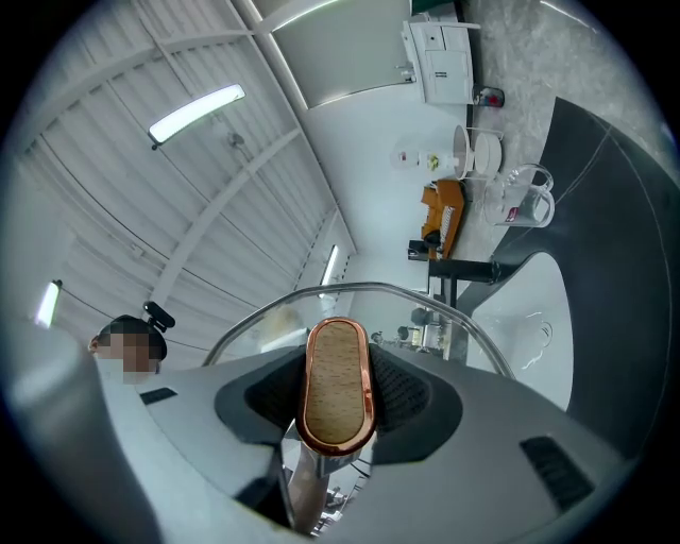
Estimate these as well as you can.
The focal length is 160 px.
### From this vantage point, how far off is point x=268, y=158 (metres)?
approx. 1.8 m

### Camera distance of point x=439, y=210 (metres)?
approx. 2.7 m

### Work out whether point x=342, y=253 or point x=458, y=226 is the more distant one.
point x=342, y=253

### How far does the camera sit from point x=337, y=276 (metres)?
approx. 4.5 m

### Measured from the camera, is point x=301, y=231 farther than point x=224, y=182?
yes

